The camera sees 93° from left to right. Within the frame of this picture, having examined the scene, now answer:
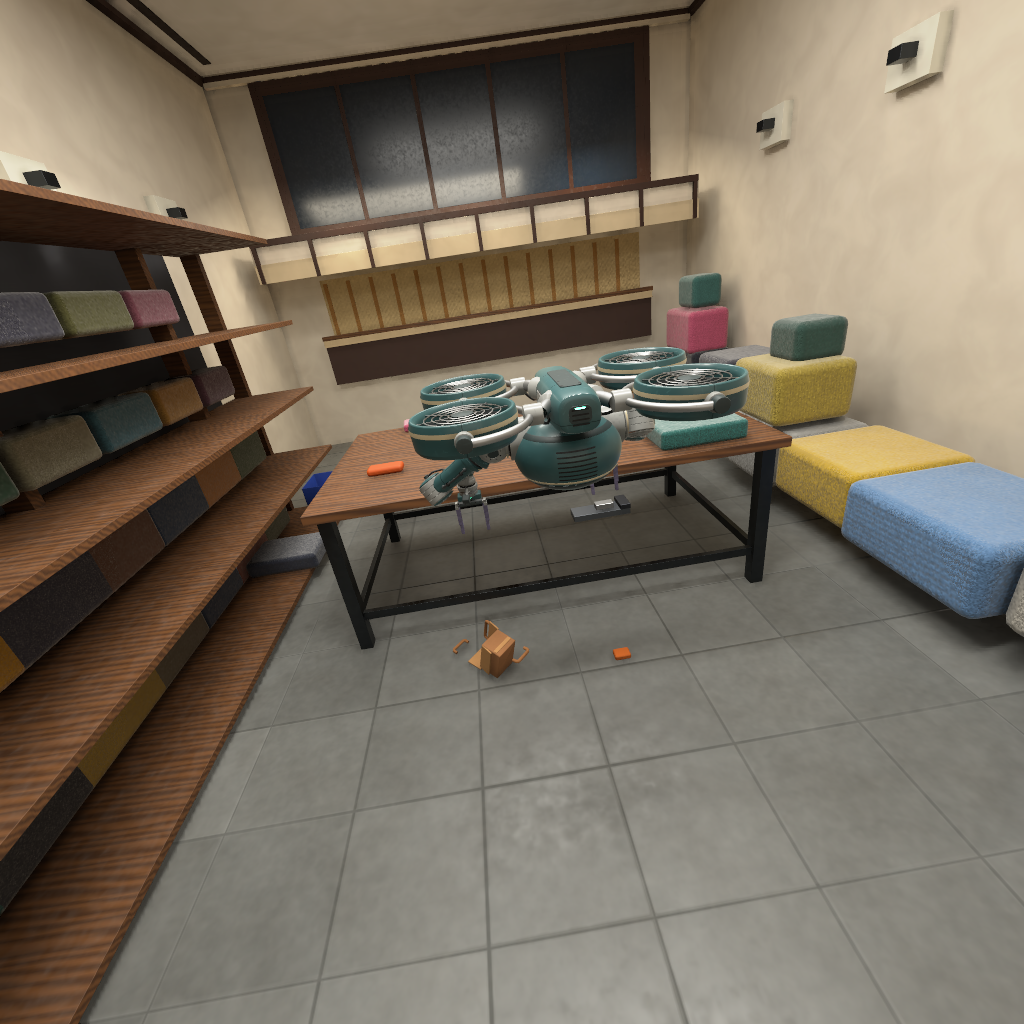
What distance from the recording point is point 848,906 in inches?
54.55

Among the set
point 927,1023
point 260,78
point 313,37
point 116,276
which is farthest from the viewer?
point 260,78

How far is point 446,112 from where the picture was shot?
520.3cm

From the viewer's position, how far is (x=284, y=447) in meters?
5.55

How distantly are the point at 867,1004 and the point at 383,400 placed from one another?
21.480 feet

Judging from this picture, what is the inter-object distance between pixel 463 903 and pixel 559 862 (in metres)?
0.33

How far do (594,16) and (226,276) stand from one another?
4599 millimetres

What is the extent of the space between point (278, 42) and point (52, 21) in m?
2.01

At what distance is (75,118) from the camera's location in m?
3.17

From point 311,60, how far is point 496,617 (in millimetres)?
5977

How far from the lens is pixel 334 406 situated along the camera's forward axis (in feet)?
21.34

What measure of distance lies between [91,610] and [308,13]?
5.13 meters

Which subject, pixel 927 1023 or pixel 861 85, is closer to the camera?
pixel 927 1023

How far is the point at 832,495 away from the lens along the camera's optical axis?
9.067 feet

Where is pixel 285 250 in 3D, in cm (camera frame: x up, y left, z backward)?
(274.6, 237.9, -504.9)

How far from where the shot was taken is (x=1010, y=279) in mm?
2539

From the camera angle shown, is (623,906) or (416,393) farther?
(416,393)

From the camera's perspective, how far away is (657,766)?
6.051 feet

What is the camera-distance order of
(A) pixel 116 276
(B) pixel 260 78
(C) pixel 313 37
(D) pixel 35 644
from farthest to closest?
(B) pixel 260 78 > (C) pixel 313 37 > (A) pixel 116 276 > (D) pixel 35 644

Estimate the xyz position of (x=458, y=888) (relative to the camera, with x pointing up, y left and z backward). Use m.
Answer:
(-1.226, 0.174, -1.566)

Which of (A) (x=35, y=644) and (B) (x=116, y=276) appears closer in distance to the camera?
(A) (x=35, y=644)

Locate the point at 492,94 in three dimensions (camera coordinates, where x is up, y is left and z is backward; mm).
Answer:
(4499, 210, -5181)

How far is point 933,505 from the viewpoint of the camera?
221.9cm
